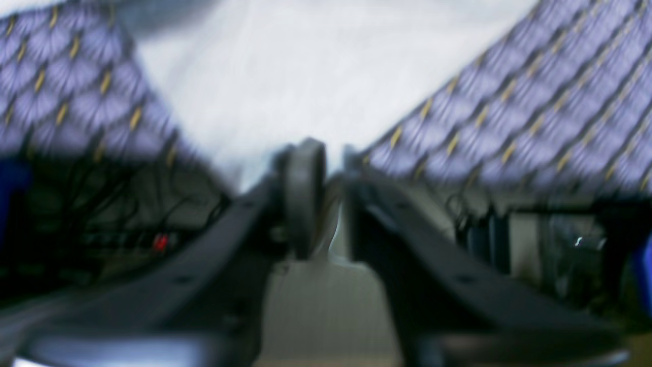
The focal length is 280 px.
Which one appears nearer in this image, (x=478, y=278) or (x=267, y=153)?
(x=478, y=278)

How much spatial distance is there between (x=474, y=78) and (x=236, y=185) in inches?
6.77

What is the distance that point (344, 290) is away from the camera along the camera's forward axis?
2.829ft

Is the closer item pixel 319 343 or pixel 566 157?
pixel 566 157

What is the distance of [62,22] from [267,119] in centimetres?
13.5

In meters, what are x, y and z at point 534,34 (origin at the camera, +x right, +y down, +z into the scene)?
(0.146, -0.105, 0.195)

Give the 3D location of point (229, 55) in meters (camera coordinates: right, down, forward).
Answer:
(-0.060, -0.079, 0.172)

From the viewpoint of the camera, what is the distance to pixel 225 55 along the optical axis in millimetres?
171

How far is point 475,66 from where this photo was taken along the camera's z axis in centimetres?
18.9

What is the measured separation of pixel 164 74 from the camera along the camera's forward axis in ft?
0.546

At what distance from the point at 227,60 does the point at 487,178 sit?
18.2 centimetres

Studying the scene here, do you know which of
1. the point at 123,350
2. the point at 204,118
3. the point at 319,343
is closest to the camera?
the point at 123,350

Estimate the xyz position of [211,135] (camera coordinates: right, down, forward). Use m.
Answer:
(-0.069, -0.029, 0.167)

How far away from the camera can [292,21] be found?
0.581ft

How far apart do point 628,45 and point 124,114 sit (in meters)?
0.352

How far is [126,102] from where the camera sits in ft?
0.537

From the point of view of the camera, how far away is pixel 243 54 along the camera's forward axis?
6.79 inches

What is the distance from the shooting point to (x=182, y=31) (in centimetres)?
17.0

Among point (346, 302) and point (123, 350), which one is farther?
point (346, 302)

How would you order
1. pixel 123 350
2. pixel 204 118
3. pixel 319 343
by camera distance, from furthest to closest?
pixel 319 343 > pixel 204 118 > pixel 123 350

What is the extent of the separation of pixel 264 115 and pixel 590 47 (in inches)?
9.35

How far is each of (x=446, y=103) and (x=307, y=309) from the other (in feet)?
2.645

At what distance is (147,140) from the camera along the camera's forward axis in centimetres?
16.4
